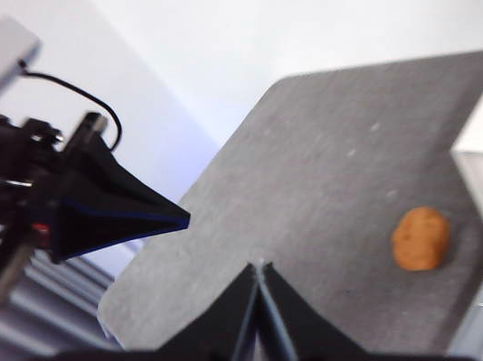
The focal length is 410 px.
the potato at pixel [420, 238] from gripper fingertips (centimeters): 41.8
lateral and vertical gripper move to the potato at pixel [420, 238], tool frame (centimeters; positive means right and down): (19.5, 16.2)
